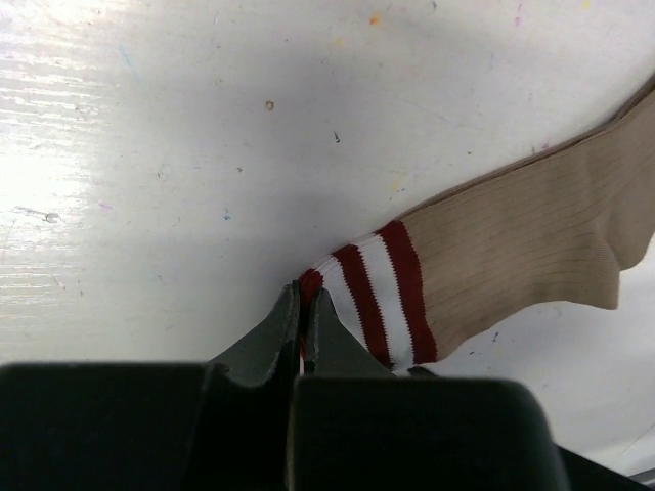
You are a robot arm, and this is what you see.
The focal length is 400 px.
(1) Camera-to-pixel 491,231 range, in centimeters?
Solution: 18 centimetres
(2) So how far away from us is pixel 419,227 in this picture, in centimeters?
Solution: 17 centimetres
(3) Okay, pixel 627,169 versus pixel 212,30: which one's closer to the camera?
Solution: pixel 212,30
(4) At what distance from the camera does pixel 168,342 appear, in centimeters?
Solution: 15 centimetres
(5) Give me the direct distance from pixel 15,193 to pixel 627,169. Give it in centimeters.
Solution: 25 centimetres
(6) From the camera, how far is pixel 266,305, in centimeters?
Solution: 16 centimetres
